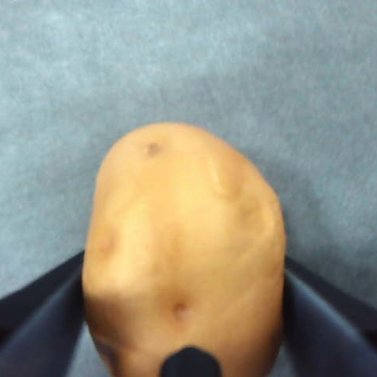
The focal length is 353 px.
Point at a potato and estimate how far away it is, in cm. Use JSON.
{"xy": [181, 228], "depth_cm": 8.4}
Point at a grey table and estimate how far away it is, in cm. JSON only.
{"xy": [24, 118], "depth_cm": 16.1}
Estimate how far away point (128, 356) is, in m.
0.081
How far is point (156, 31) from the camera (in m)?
0.169
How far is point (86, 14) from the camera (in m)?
0.174
